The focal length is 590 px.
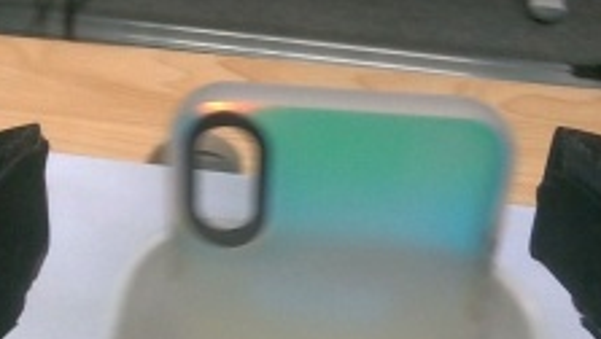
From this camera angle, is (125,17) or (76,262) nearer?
(76,262)

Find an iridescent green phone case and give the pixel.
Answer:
[362, 195]

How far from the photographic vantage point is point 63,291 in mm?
234

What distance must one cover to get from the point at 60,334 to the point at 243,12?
1.152 m

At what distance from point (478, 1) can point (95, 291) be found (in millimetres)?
1302

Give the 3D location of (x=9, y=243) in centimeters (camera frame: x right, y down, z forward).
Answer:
(-3.9, 1.0, 7.6)

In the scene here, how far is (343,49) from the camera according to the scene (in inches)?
48.89

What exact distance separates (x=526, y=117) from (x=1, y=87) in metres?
0.295

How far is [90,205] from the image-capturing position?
25.8cm

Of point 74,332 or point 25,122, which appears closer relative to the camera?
point 74,332

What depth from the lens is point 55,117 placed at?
309mm

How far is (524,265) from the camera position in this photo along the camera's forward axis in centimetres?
26.2

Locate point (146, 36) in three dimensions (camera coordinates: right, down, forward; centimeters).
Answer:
(-33.5, -29.0, 123.3)

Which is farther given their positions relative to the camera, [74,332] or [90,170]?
[90,170]

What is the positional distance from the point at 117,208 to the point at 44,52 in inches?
5.54

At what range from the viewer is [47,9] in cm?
126.7

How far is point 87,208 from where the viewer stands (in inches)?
10.11

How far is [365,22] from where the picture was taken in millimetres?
1298
